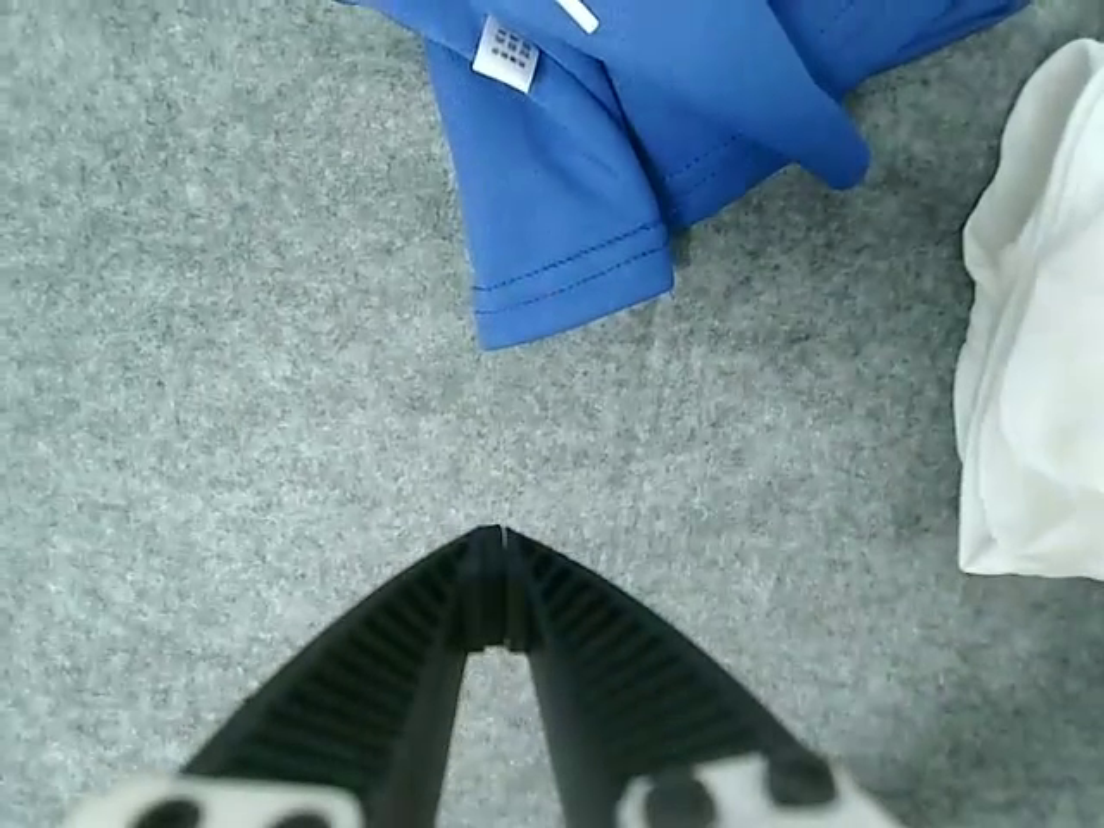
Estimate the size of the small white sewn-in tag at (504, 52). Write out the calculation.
True size ≈ 1.3 cm
Edge pixels: (480, 42), (536, 66)
Size in the image = √((536 - 480)² + (66 - 42)²) = 61 px
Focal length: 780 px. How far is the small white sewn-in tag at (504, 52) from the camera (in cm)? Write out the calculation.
Depth = focal length × true size / size in the image = 780 × 1.3 / 61 = 16.6 cm
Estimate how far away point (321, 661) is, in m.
0.097
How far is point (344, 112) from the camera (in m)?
0.218
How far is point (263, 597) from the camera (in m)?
0.251
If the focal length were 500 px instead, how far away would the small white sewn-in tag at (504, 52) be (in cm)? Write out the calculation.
Depth = focal length × true size / size in the image = 500 × 1.3 / 61 = 10.7 cm
